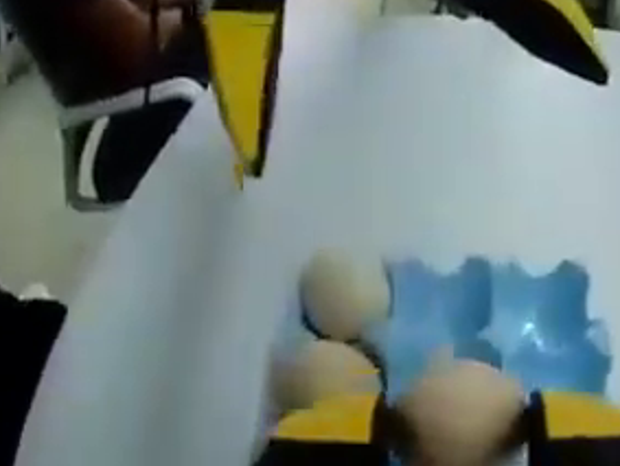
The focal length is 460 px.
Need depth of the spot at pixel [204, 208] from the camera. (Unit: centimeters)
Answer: 31.1cm.
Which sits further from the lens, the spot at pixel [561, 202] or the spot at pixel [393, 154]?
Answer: The spot at pixel [393, 154].
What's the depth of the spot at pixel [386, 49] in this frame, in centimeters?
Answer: 43.9cm.
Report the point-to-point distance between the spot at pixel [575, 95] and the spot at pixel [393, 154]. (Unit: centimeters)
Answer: 18.5cm.
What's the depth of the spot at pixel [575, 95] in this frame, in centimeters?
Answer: 34.3cm.
